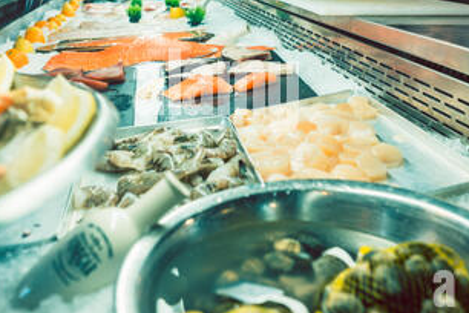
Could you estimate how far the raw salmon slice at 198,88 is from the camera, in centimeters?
Roughly 96.1 centimeters.
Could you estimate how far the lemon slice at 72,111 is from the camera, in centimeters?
Roughly 39.6 centimeters.
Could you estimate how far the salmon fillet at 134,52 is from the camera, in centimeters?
Roughly 130.7 centimeters.
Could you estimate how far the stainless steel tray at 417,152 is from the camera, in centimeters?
Roughly 72.0 centimeters.
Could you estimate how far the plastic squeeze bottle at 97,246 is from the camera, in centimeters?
Roughly 46.9 centimeters.
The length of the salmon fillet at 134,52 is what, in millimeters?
About 434 millimeters.
